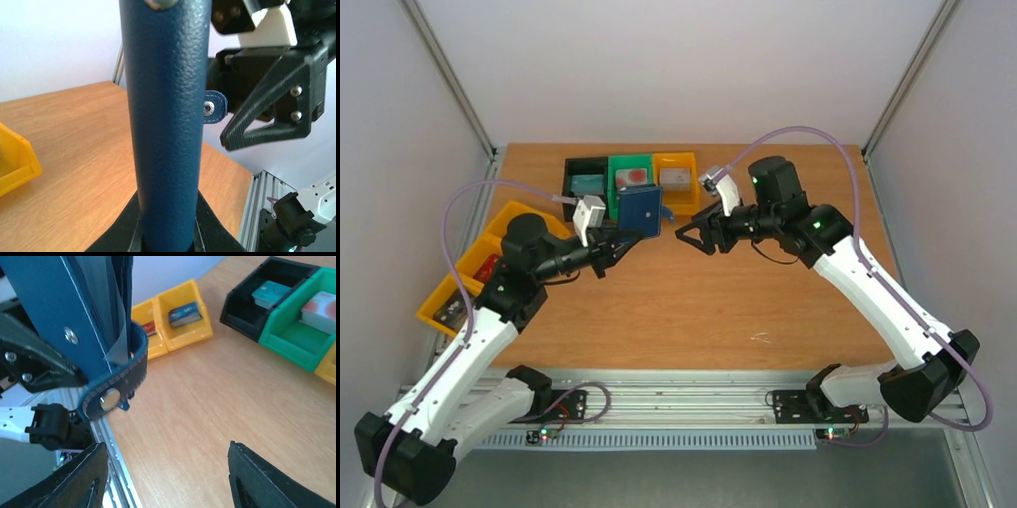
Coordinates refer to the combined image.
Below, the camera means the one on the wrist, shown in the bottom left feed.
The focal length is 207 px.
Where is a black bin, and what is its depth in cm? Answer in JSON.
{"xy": [239, 311], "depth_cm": 51.6}
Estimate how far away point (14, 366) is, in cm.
16.0
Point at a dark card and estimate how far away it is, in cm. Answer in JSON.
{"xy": [184, 313], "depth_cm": 58.0}
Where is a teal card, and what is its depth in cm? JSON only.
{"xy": [269, 292], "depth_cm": 48.4}
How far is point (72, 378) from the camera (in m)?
0.137
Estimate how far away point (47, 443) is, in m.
0.422
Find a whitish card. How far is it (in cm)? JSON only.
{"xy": [320, 310], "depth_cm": 39.7}
